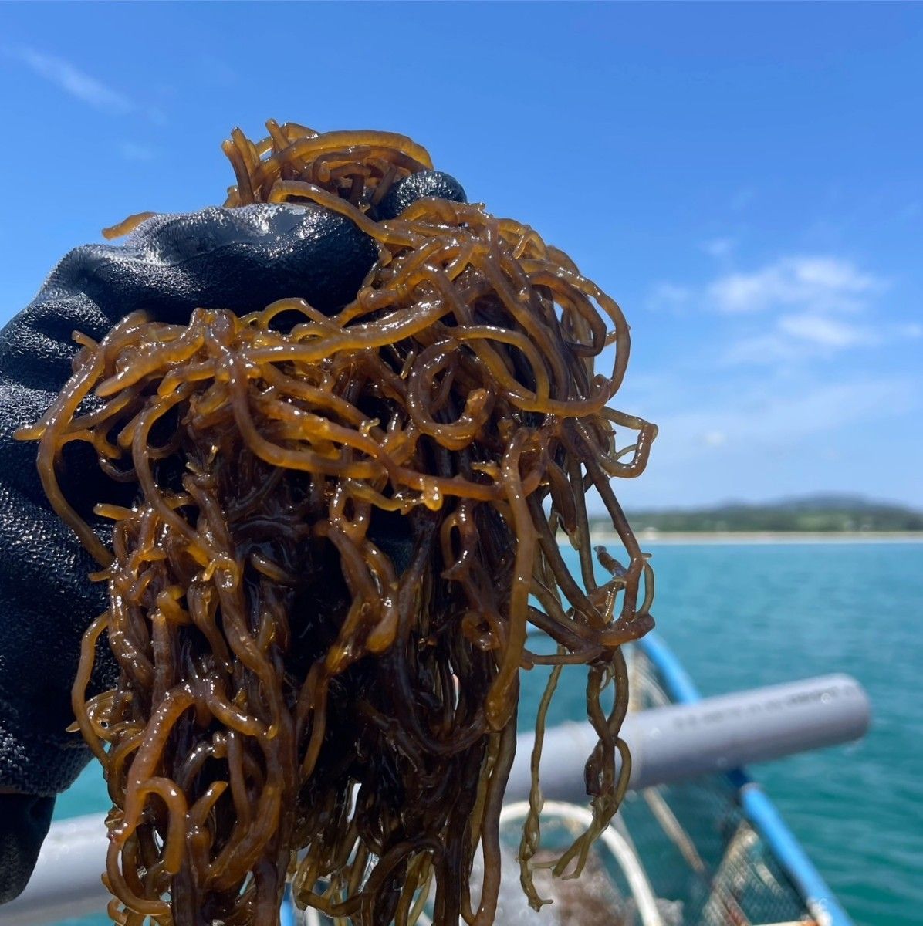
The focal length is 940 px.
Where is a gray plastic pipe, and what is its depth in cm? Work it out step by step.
Location: (704, 735)
Opposite edges: (510, 774), (868, 704)
Size in pixels = √((868 − 510)² + (774 − 704)²) = 365 px
Real size ≈ 41.0 cm
Distance from the camera = focal length × real size / size in pixels = 940 × 41.0 / 365 = 105.6 cm
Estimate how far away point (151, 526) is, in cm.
53.9
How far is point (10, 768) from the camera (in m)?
0.60
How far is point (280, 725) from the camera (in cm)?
52.0
